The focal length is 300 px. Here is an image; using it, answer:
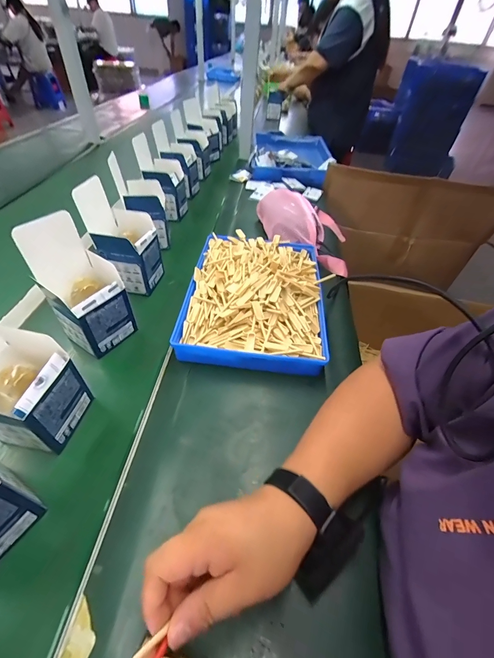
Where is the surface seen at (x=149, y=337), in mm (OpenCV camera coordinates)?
(-189, 16, 574)

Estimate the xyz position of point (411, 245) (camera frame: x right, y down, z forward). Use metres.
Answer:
(0.576, -0.293, 1.044)

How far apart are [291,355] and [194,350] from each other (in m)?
0.141

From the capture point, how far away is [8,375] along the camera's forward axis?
324 mm

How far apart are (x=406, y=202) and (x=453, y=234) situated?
188 mm

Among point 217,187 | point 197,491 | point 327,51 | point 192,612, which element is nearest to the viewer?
point 192,612

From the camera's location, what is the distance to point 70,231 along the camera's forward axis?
0.422 m

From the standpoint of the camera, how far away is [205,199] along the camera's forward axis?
1.163 m

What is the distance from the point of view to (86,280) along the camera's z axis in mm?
442

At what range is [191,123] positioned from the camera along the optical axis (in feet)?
3.540

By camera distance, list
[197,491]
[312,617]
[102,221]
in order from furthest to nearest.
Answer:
[102,221], [197,491], [312,617]

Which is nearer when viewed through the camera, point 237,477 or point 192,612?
point 192,612

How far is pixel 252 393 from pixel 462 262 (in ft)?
3.726

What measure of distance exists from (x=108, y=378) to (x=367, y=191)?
94.9 cm

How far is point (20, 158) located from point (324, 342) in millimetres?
1127

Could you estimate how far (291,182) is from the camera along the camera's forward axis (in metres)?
0.925

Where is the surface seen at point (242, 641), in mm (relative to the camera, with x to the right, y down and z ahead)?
(-4, 272, 260)

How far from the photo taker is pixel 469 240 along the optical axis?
101.8 centimetres

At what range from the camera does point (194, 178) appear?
2.969 feet

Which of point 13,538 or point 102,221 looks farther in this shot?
point 102,221

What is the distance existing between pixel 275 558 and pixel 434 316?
0.902m

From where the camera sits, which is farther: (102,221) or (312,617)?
(102,221)

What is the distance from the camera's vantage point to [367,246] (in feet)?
3.524
